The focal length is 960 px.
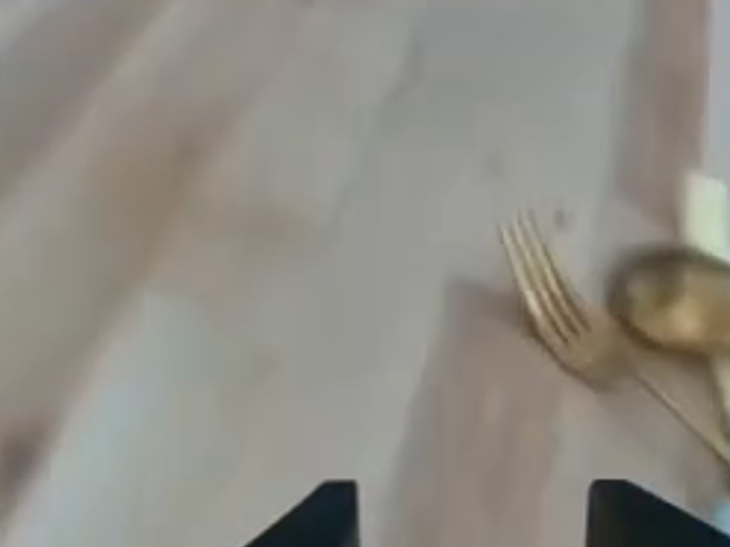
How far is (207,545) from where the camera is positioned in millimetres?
239

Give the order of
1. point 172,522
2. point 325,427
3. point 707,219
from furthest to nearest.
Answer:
1. point 707,219
2. point 325,427
3. point 172,522

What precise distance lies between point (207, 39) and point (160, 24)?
0.017 m

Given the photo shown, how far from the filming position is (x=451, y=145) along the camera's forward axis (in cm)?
36.5

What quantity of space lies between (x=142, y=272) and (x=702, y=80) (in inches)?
11.35

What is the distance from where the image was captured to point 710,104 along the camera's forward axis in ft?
1.436

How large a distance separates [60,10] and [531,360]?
0.204m

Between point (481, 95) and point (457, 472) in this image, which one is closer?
point (457, 472)

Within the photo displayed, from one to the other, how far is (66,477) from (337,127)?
16.6cm

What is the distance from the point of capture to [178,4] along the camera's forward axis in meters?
0.367

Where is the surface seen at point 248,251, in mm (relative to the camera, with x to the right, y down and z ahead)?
(-37, -6, 304)

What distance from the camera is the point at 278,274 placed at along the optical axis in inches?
11.85

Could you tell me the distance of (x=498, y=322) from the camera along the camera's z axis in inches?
12.45

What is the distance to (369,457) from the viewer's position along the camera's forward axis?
270mm

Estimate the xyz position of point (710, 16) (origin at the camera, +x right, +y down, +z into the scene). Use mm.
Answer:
(174, -129, 487)

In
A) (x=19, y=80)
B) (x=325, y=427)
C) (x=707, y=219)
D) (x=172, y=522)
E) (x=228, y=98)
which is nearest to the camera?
(x=172, y=522)

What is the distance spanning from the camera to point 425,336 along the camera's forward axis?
30.3 centimetres

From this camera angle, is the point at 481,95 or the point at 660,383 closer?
the point at 660,383

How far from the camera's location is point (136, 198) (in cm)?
30.4

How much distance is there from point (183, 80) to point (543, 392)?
0.539 ft

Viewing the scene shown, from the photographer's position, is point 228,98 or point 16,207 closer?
point 16,207

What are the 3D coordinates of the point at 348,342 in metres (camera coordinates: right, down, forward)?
(-0.005, 0.022, 0.293)

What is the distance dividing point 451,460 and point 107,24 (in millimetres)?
197
